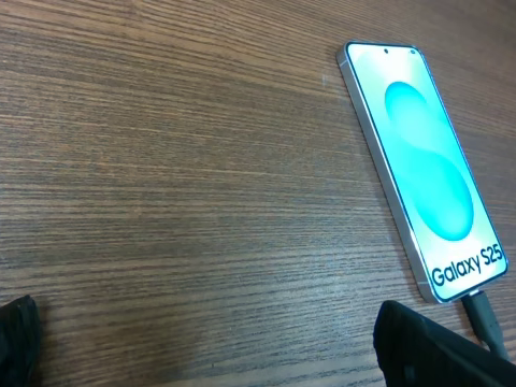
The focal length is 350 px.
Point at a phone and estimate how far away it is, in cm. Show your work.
Location: (454, 248)
Edges: (368, 43), (470, 291)
Span in pixels = sqrt((470 - 368)**2 + (291 - 43)**2) = 268 px
Physical span ~ 14.5 cm
Depth = focal length * physical span / span in pixels = 350 * 14.5 / 268 = 18.9 cm
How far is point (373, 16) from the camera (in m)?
0.23
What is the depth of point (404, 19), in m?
0.24
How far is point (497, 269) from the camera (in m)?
0.19
